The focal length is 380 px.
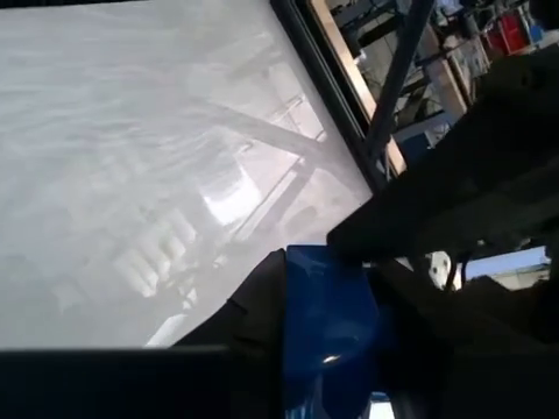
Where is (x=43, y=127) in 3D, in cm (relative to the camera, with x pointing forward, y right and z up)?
(17.5, -10.9, 3.8)

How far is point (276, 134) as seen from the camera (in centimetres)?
33.4

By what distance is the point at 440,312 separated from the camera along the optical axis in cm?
7.0

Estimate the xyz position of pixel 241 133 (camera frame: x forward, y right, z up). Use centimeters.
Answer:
(29.4, -2.9, 5.9)

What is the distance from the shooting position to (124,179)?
0.201 m

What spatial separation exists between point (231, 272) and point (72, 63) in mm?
147

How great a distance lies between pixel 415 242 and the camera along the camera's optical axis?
3.31 inches

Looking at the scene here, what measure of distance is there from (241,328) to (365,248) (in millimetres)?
38

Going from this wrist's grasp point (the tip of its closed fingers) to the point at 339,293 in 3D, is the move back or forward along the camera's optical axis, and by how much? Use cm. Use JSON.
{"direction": "back", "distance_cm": 2.4}

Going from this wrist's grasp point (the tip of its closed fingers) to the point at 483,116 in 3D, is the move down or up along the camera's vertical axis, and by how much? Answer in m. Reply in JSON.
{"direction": "up", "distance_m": 0.043}

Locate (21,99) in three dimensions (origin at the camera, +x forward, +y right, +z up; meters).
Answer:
(0.170, -0.116, 0.050)

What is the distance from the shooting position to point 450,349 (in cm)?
5.8

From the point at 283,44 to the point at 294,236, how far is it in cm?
21.8

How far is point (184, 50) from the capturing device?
0.270 m

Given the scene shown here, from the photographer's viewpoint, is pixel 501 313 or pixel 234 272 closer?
pixel 501 313

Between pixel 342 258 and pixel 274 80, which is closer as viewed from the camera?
pixel 342 258

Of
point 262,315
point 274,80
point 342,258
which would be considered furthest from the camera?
point 274,80

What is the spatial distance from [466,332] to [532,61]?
0.078m

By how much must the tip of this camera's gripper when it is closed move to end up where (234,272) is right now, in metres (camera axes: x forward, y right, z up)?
(0.135, -0.040, -0.023)

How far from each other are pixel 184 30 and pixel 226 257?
0.169 metres

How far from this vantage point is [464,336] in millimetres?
61

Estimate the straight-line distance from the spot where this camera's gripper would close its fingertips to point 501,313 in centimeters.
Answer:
6.5

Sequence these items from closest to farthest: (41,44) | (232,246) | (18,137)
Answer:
(18,137)
(41,44)
(232,246)

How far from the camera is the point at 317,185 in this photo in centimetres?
36.8

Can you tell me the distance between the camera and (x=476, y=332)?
0.063 m

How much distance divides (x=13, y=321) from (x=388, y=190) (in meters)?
0.146

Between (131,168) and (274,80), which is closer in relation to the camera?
(131,168)
